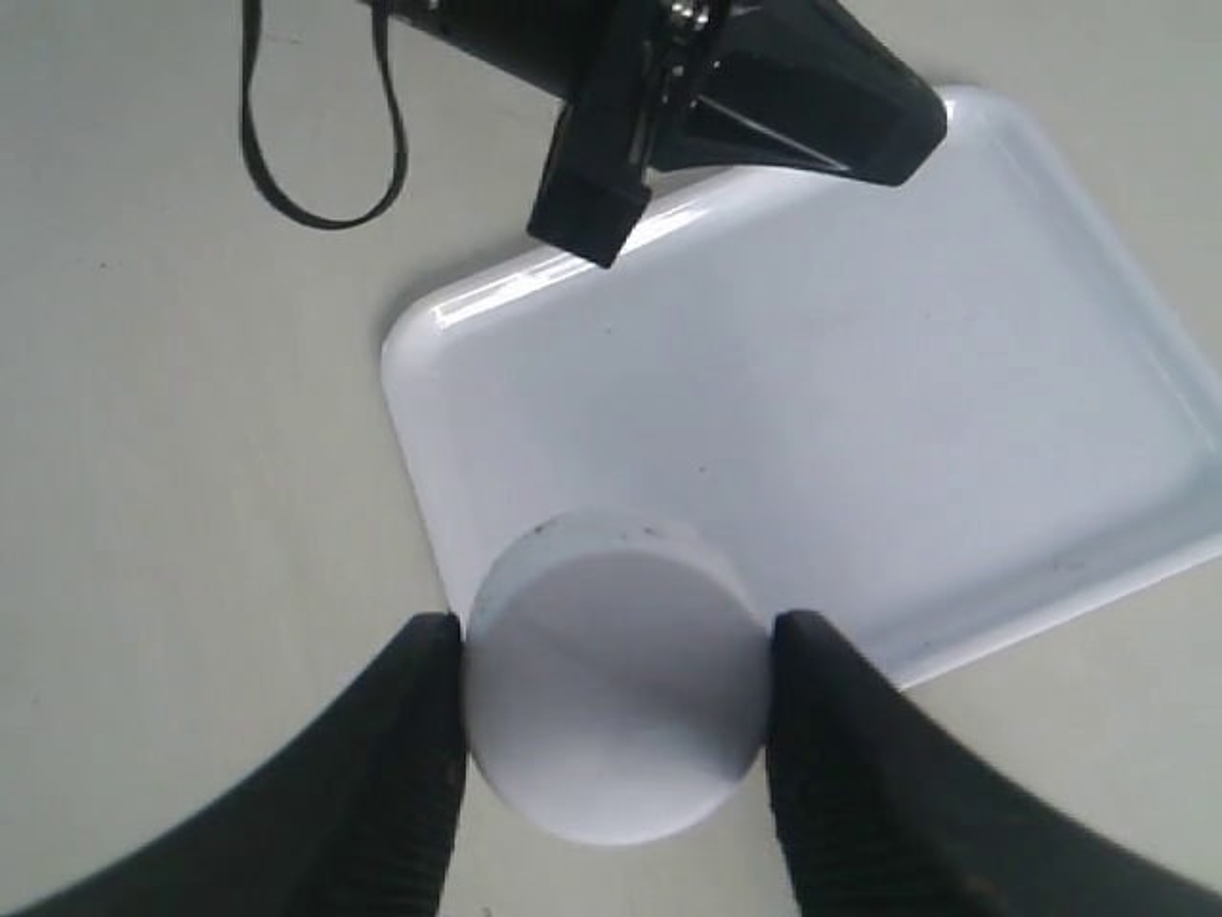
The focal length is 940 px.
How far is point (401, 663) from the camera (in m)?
0.101
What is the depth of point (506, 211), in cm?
39.6
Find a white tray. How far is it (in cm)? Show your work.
Location: (923, 400)
Opposite edges: (709, 183), (912, 681)
Apparent size = √((912 − 709)² + (681 − 183)²) = 538 px
Real size ≈ 20.2 cm
Depth = focal length × real size / apparent size = 940 × 20.2 / 538 = 35.3 cm
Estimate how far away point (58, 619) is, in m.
0.348
